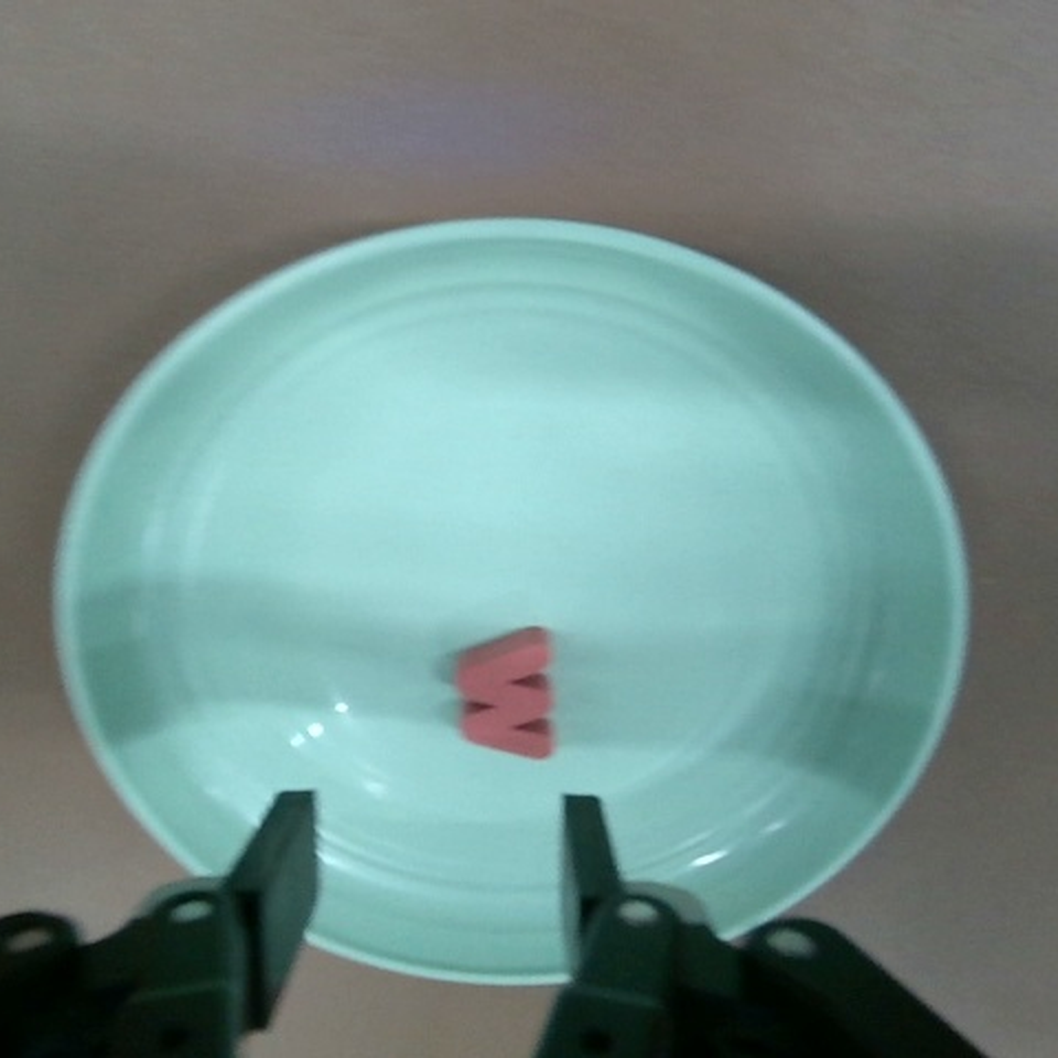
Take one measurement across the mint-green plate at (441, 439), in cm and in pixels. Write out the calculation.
True size ≈ 19.1 cm
Edges: (75, 708), (944, 485)
Size in the image = √((944 - 75)² + (708 - 485)²) = 897 px
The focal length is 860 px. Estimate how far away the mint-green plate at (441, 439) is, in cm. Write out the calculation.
Distance from the camera = focal length · true size / size in the image = 860 · 19.1 / 897 = 18.3 cm
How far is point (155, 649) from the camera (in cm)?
20.1
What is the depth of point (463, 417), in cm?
18.5
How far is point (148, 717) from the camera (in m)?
0.206
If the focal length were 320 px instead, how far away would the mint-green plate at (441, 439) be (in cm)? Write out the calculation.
Distance from the camera = focal length · true size / size in the image = 320 · 19.1 / 897 = 6.8 cm
